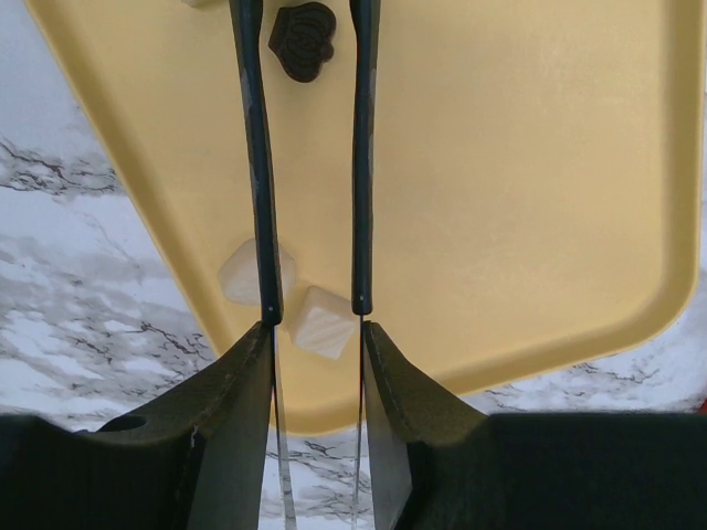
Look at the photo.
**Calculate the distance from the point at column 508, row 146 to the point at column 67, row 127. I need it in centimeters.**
17.7 cm

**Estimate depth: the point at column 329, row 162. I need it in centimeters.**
19.7 cm

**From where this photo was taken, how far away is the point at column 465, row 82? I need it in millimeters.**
187 mm

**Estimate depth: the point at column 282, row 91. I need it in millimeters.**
183 mm

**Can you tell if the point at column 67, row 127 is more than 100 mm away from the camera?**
yes

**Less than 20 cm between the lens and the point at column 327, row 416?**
no

